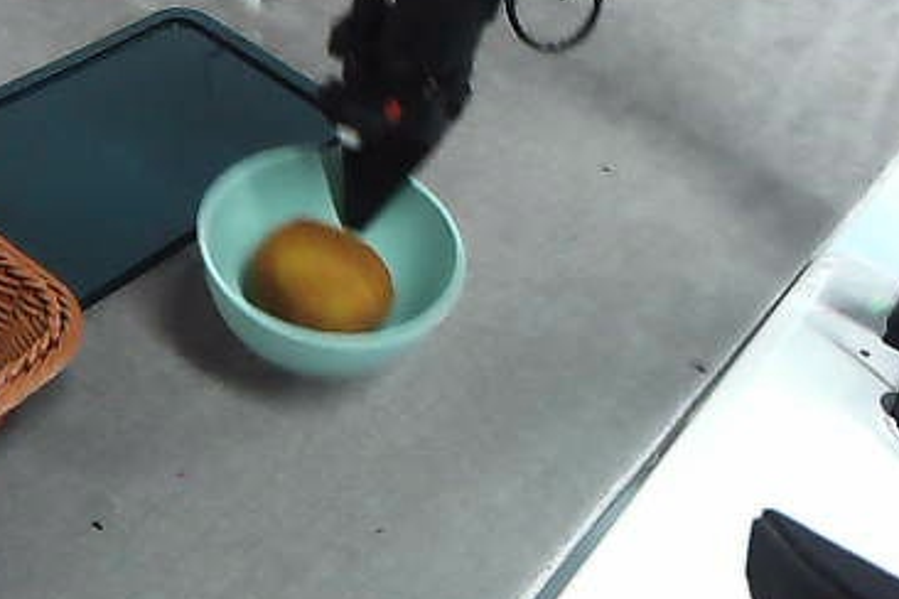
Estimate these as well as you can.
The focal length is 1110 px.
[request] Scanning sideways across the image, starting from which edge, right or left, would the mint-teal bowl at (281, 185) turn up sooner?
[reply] Left
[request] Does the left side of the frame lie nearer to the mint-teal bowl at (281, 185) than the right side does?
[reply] Yes
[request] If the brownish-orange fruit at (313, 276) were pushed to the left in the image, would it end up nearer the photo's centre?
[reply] No
